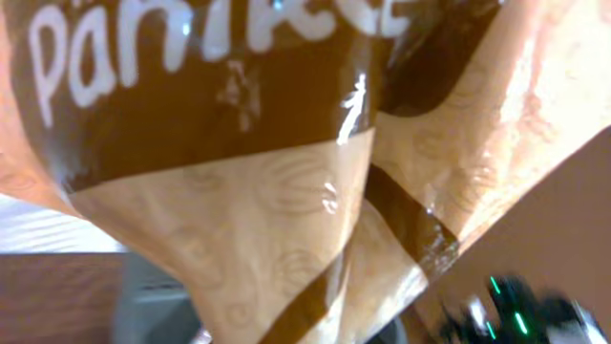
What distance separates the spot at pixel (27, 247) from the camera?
532 mm.

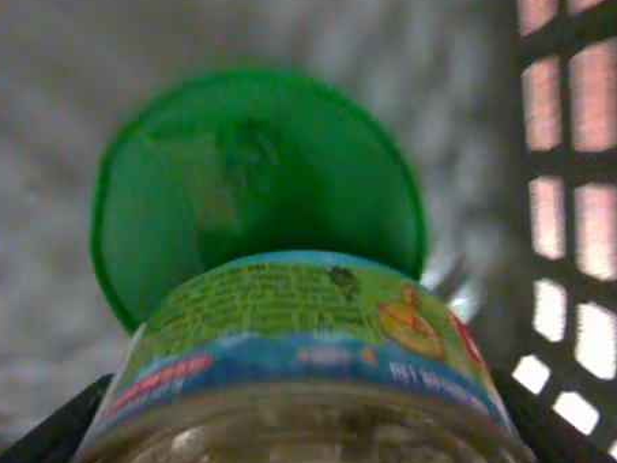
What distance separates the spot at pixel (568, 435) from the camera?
65 mm.

